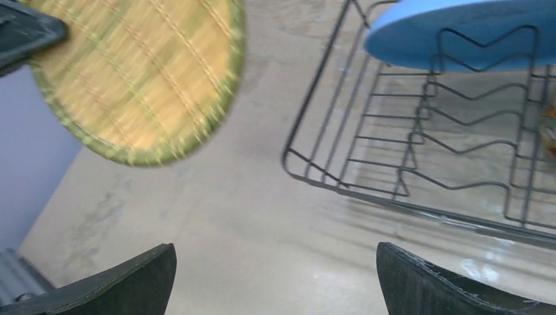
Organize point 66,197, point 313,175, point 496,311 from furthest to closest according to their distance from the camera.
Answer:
point 66,197 > point 313,175 > point 496,311

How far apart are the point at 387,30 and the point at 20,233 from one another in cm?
77.6

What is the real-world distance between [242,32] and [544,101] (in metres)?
0.312

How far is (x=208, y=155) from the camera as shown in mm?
536

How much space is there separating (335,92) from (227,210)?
0.218 meters

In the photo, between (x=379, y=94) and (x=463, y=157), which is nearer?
(x=463, y=157)

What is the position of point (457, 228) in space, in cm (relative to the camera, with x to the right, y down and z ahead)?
(17.1, 6.8, 32.4)

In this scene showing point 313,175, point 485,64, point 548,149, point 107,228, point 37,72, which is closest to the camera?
point 37,72

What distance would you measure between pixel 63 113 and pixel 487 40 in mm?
368

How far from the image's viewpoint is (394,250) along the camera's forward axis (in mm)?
123

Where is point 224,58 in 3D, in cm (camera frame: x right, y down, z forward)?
(-3.1, -5.7, 20.0)

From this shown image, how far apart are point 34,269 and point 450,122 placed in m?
0.716

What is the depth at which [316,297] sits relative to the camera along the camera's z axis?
0.357 meters

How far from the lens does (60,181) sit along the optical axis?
72.0 cm

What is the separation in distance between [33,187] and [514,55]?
2.703 feet

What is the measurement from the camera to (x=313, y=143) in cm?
45.1

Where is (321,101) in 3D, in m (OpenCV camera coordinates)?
(0.060, -0.078, 0.478)

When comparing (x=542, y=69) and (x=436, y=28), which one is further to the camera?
(x=542, y=69)

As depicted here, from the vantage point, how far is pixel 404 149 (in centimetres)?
38.7

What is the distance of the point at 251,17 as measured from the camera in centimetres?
65.6

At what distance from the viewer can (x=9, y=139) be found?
0.645 meters

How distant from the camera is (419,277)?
0.100 metres
